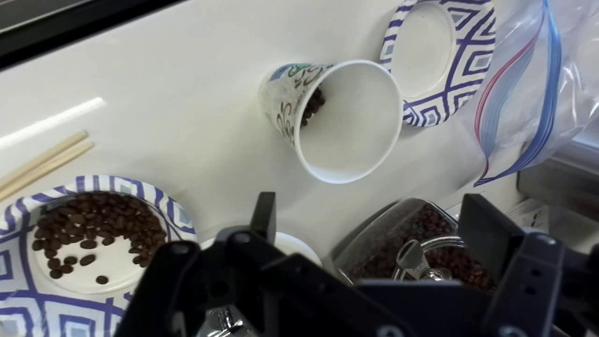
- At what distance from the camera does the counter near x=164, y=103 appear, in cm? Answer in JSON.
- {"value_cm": 28.7}
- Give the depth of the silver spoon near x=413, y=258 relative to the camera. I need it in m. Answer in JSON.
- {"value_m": 0.329}
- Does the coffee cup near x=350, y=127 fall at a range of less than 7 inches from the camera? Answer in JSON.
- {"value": false}
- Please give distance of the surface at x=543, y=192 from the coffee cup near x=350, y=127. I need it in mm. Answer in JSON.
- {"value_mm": 430}
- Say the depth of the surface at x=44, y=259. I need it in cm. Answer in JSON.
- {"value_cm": 28.4}
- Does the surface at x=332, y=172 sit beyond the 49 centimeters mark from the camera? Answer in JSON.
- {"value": false}
